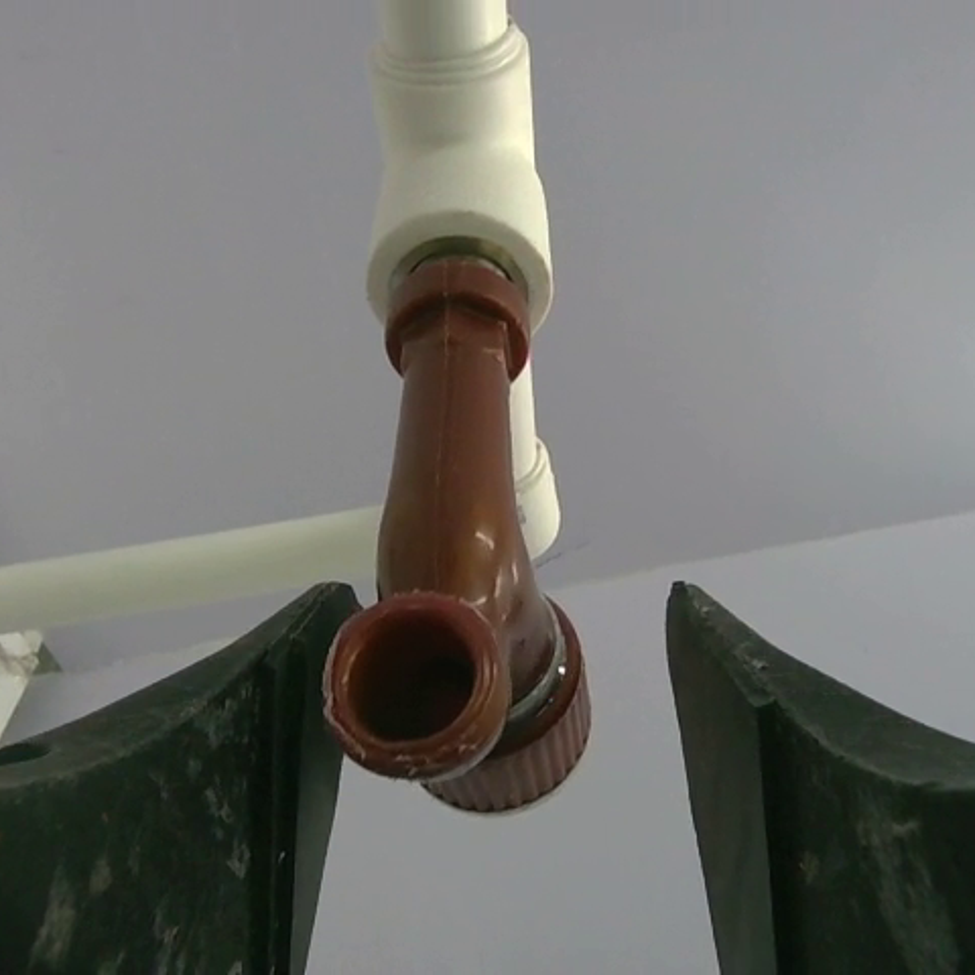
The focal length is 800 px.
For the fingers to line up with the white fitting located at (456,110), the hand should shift 0.01 metres left.
